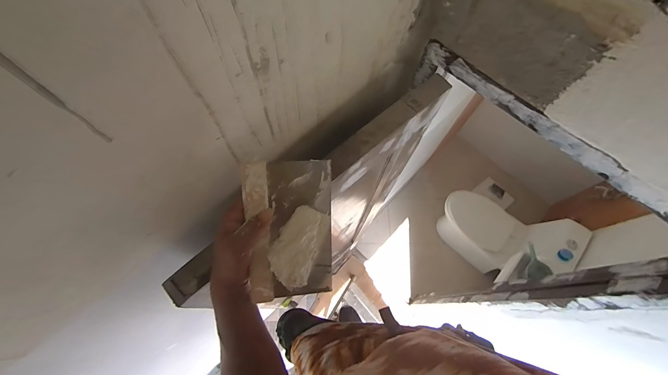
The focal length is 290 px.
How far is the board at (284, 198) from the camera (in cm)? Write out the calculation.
Edges: (286, 161), (291, 295)
True size ≈ 18.1 cm
Apparent size = sqrt((291 - 286)^2 + (295 - 161)^2) = 134 px
Depth = focal length * true size / apparent size = 290 * 18.1 / 134 = 39.2 cm
